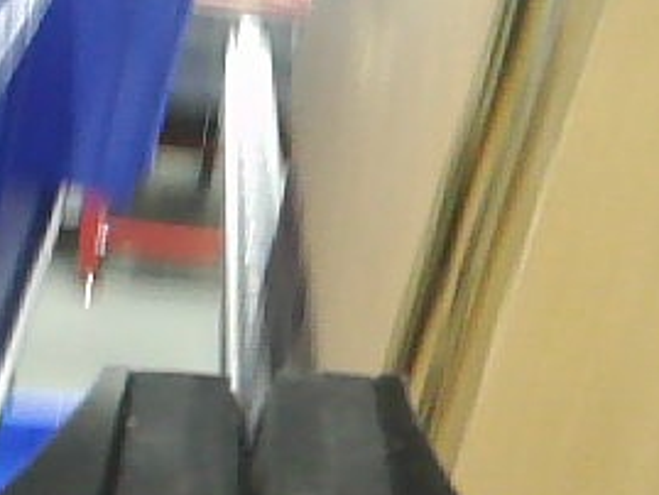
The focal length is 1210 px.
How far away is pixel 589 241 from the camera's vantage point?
23.1 centimetres

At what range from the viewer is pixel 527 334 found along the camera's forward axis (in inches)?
9.45

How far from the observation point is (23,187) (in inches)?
28.15

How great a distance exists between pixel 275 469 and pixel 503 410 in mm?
153

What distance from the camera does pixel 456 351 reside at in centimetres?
25.6

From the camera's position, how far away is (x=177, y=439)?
102mm

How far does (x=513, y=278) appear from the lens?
23.6cm

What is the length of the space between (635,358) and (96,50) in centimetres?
47.5

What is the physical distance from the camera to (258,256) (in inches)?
27.83

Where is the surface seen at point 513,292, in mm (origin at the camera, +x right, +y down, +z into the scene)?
(35, 9, 237)

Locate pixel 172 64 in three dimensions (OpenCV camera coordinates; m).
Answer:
(-0.090, -0.105, 0.685)

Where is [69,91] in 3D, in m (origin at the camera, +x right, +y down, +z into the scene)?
(-0.151, -0.091, 0.689)

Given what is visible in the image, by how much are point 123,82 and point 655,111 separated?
1.525 feet

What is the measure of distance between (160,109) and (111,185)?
0.199 feet

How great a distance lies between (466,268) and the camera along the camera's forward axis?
25.5 centimetres

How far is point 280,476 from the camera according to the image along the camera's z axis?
97 mm

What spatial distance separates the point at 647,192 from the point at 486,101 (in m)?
0.041
